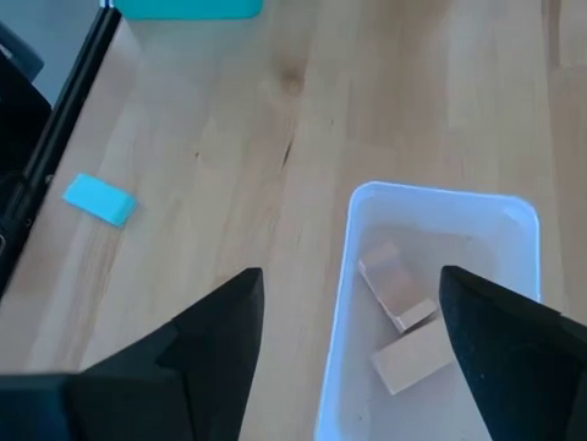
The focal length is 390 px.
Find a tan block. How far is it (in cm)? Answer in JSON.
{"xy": [418, 354], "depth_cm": 28.1}
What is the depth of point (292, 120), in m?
0.39
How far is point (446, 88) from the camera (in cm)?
39.0
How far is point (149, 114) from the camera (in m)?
0.41
